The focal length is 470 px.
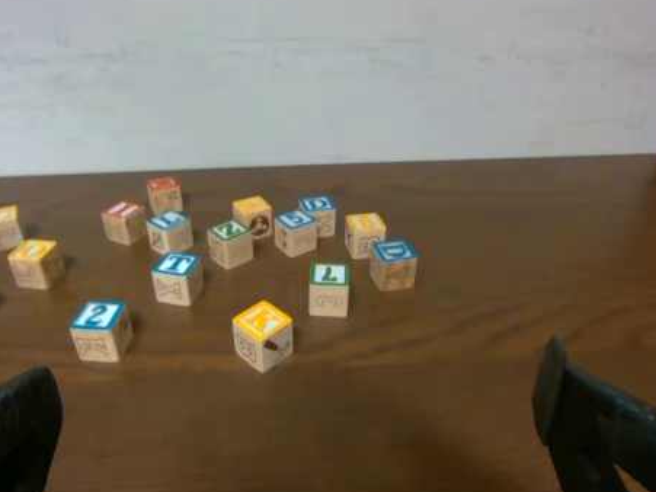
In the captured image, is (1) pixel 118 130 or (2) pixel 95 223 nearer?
(2) pixel 95 223

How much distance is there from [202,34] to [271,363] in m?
0.393

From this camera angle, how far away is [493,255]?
0.451 meters

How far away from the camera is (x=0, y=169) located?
22.40 inches

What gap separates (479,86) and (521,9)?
0.309 ft

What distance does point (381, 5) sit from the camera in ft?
1.755

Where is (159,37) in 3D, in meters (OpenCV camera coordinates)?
(-0.191, -0.237, 0.516)

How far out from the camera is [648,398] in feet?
1.032

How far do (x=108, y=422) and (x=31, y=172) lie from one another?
1.430 ft

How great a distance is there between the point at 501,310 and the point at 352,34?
35.5 cm

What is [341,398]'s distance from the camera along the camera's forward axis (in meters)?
0.304

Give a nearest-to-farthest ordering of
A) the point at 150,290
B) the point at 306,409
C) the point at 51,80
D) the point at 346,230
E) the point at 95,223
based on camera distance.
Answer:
the point at 306,409, the point at 150,290, the point at 346,230, the point at 95,223, the point at 51,80

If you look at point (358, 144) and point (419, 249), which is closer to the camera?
point (419, 249)

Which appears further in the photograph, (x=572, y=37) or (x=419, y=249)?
(x=572, y=37)

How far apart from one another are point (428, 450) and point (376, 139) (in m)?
0.429

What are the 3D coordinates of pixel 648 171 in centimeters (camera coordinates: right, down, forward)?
(40.9, -9.7, 63.1)

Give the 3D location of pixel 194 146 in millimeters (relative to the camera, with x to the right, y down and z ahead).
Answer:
(-171, -127, 589)

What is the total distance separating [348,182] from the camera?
0.578 m

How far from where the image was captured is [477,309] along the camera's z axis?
0.383 meters

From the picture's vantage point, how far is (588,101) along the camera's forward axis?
633 mm

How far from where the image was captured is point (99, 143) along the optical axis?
0.569m

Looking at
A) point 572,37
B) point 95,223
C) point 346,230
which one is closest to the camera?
point 346,230

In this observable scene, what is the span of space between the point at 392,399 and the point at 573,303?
0.619 feet
